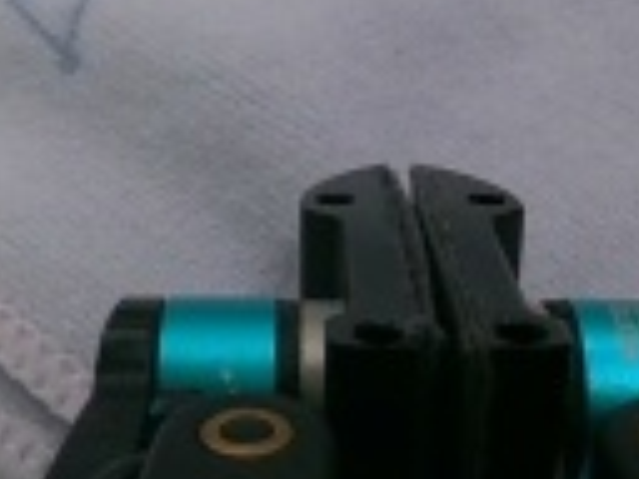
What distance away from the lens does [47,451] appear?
4.14 inches

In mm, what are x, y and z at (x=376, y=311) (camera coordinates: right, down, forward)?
(4, 5, 82)

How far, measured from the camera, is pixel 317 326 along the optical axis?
8.5cm

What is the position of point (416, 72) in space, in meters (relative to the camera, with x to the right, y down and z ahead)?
(0.011, -0.020, 0.127)

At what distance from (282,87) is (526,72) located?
0.100ft

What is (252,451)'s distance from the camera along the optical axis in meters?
0.070

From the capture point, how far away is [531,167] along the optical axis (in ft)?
0.393

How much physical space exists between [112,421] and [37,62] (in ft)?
0.186

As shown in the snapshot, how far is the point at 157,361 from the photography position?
84 mm

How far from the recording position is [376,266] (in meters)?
0.088

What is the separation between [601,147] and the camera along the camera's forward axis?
122mm

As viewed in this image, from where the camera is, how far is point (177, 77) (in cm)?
12.0

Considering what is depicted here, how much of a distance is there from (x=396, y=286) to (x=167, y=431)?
0.023 metres

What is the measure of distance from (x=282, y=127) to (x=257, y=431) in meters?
0.050

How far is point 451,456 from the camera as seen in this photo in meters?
0.081

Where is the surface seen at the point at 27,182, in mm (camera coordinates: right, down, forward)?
(-31, -6, 113)

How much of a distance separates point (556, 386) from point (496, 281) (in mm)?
11
